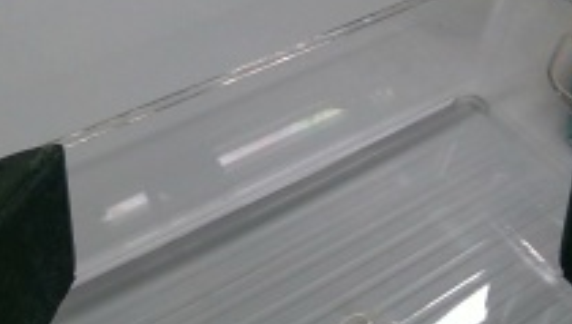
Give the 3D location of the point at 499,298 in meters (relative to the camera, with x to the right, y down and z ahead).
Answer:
(0.082, 0.052, 0.235)

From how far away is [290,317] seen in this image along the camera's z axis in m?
0.228

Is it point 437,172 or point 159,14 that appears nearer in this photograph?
point 437,172

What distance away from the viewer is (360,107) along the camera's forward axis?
295 mm

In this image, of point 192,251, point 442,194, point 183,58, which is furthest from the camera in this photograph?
point 183,58

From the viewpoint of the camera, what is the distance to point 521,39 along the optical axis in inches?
10.90

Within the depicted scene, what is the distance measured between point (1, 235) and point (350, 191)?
0.668 feet

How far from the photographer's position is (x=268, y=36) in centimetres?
33.4

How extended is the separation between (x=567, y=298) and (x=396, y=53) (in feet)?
0.396

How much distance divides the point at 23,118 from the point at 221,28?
0.120m

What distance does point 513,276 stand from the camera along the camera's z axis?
242 mm

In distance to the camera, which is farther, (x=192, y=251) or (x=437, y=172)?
(x=437, y=172)

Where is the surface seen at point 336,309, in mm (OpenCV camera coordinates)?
(19, 56, 231)

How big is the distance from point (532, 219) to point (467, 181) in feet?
0.102

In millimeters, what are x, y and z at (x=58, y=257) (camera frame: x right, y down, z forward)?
(-35, 15, 90)

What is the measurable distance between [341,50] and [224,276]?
0.355ft

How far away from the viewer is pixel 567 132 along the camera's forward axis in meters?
0.288

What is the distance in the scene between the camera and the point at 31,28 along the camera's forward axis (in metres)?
0.336

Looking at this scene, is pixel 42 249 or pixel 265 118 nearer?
pixel 42 249

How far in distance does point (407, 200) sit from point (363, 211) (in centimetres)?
2.0

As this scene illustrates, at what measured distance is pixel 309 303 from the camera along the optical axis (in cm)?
23.2

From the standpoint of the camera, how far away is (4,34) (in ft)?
1.091

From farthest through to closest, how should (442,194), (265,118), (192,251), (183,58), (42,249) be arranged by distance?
1. (183,58)
2. (265,118)
3. (442,194)
4. (192,251)
5. (42,249)
